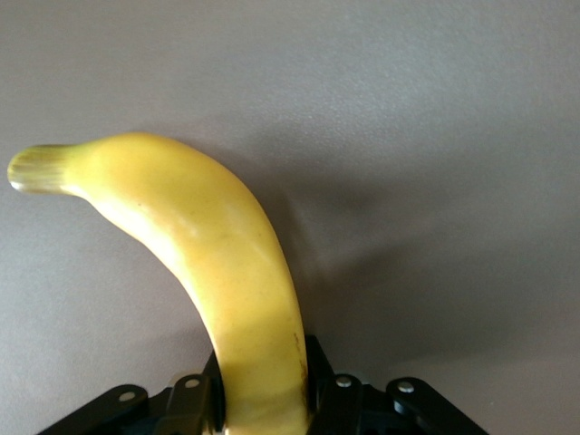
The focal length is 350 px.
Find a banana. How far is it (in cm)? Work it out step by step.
Position in the image: (159, 189)
Endpoints: (90, 142), (306, 390)
Size in the image = sqrt((306 - 90)^2 + (390 - 142)^2) = 329 px
Real size: about 11.2 cm
Depth = focal length * real size / size in the image = 350 * 11.2 / 329 = 11.9 cm
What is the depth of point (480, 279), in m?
0.135
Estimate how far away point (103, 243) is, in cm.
15.4
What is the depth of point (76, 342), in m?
0.169
